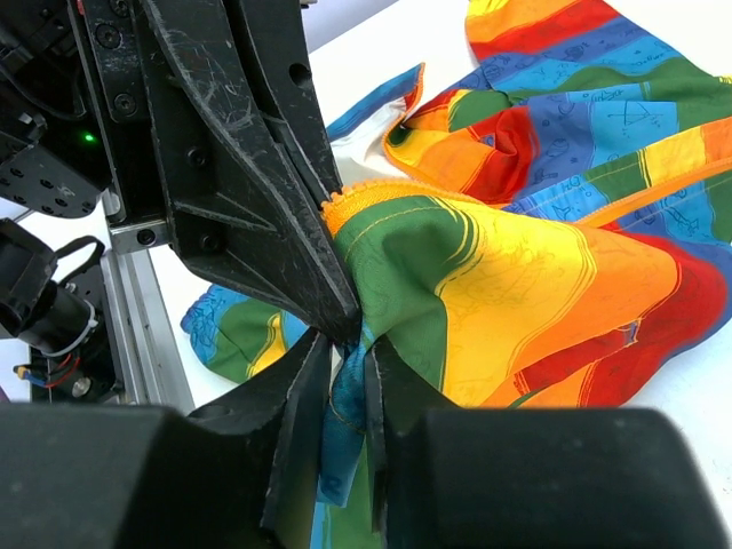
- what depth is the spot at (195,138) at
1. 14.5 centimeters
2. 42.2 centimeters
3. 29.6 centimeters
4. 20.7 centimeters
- 1
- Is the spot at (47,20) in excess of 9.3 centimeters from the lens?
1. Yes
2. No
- 1
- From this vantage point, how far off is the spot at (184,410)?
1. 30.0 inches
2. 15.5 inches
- 2
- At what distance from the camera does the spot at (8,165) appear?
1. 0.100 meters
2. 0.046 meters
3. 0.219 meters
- 3
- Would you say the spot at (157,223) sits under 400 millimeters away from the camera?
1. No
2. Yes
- 2
